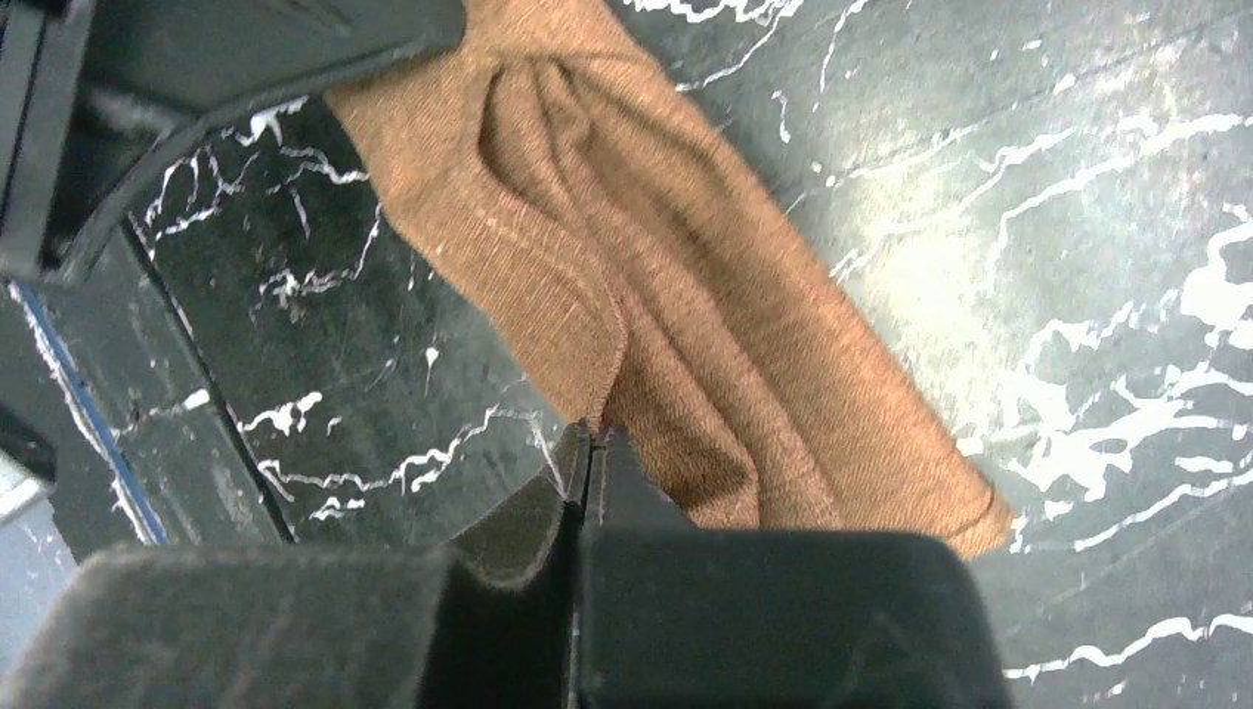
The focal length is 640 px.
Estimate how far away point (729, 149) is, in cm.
17.3
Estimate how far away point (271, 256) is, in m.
0.230
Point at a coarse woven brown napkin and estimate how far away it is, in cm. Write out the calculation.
Location: (572, 195)
Edge pixels: (559, 409), (781, 214)
Span in pixels = √((781 − 559)² + (409 − 214)²) = 295 px
Actual span ≈ 8.2 cm
Depth = focal length × actual span / span in pixels = 640 × 8.2 / 295 = 17.8 cm
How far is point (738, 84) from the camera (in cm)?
17.7
